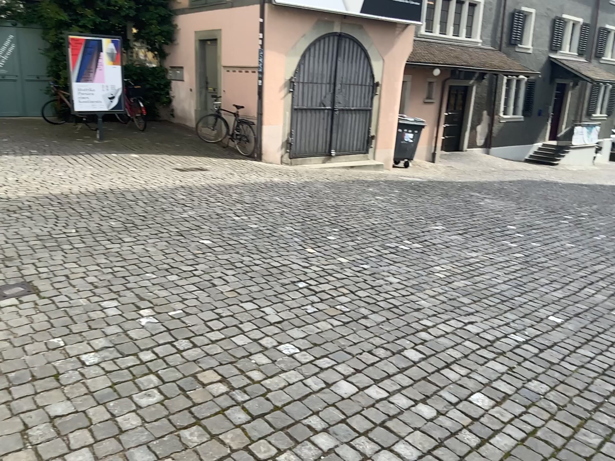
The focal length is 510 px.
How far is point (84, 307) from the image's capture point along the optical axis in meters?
3.07

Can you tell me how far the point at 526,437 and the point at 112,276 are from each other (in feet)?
8.97

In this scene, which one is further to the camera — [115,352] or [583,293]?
[583,293]

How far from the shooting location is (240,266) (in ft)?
13.3

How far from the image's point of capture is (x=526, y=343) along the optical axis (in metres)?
3.20

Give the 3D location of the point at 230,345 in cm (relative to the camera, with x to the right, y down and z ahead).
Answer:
(-39, 63, 278)

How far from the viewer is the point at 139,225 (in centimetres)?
491

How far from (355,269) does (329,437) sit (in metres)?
2.25

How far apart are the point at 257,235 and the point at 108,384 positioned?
2.77 metres

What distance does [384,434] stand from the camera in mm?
2195

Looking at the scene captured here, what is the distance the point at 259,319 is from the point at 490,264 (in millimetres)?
2736

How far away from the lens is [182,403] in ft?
7.38

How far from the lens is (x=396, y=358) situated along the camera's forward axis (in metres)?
2.85

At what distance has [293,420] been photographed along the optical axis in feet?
7.31

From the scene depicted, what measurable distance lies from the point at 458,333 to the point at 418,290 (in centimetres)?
75

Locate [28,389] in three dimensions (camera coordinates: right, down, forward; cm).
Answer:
(-120, 69, 224)

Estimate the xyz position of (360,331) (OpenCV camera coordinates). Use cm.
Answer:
(35, 61, 313)

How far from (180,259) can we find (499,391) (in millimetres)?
2524

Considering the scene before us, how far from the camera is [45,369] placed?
2.39 meters
